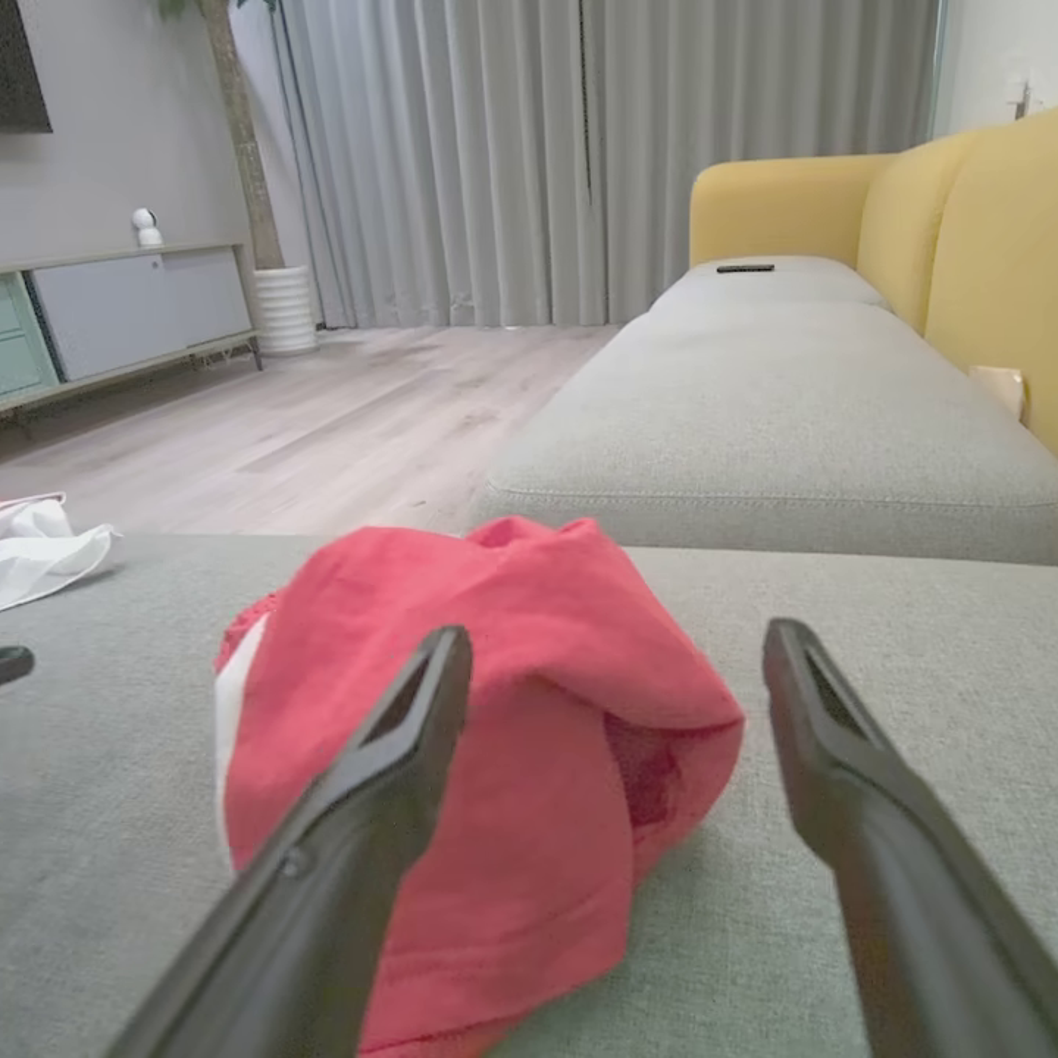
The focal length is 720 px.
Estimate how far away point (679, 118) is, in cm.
330.2
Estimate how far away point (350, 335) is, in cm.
378.9
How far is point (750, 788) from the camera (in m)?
0.237
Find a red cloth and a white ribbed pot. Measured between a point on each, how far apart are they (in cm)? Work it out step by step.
Red cloth: pixel (601, 736), depth ≈ 16.8 cm
White ribbed pot: pixel (282, 284), depth ≈ 319.0 cm
Gap across the image ≈ 199.5 cm
Depth gap = 319.0 - 16.8 = 302.2 cm
Total distance = sqrt(gap across the image^2 + depth gap^2) = sqrt(199.5^2 + 302.2^2) = 362.1 cm
